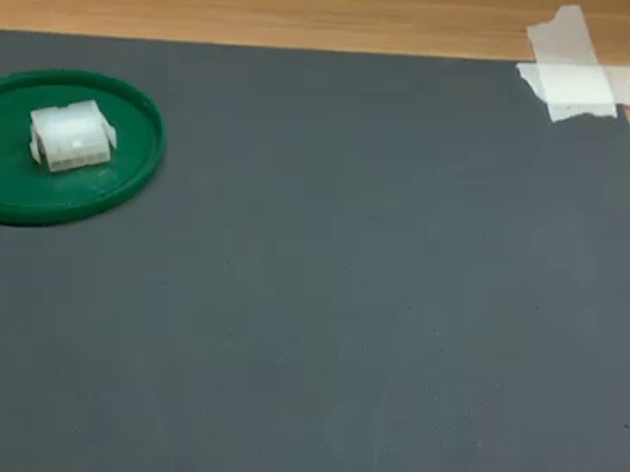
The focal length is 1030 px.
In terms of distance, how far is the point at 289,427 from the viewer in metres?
0.319

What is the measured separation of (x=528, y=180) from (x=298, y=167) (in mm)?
94

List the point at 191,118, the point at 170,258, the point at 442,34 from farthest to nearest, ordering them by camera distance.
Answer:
the point at 442,34 → the point at 191,118 → the point at 170,258

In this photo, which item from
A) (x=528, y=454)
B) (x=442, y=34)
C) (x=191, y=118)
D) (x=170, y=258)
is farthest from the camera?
(x=442, y=34)

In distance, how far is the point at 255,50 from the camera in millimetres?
471

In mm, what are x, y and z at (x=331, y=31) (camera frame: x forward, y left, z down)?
(490, -8, -97)

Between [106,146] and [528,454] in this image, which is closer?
[528,454]

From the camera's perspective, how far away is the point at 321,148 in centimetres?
42.1

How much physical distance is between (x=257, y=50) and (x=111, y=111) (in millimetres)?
82

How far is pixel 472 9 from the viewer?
0.514m

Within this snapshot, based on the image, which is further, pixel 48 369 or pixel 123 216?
pixel 123 216

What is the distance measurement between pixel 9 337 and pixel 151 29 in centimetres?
19.2

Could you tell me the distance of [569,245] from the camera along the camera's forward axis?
0.389 meters

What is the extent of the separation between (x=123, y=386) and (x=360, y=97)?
18.2 cm

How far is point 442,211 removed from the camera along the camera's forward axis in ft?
1.305

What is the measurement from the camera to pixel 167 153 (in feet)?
1.350

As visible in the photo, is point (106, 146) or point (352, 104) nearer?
point (106, 146)

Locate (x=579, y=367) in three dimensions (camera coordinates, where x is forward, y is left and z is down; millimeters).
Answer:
(345, -89, 44)

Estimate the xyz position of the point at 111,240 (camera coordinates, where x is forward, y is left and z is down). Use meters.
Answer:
(0.373, 0.073, 0.002)

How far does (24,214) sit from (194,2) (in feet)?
0.559

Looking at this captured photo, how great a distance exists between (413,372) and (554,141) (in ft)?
0.482

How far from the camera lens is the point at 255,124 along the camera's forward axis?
429 mm

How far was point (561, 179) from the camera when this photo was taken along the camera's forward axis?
41.8cm
